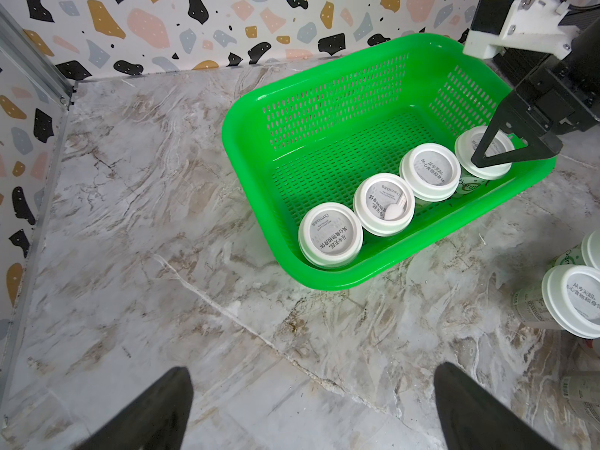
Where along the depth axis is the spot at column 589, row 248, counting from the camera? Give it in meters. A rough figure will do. 0.27 meters
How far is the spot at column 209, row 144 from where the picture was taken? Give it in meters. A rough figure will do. 0.43 meters
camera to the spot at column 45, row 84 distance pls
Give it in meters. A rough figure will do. 0.48 meters
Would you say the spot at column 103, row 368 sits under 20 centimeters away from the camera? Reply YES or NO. NO
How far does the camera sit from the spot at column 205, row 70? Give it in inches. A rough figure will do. 20 inches
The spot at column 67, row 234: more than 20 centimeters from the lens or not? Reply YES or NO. YES
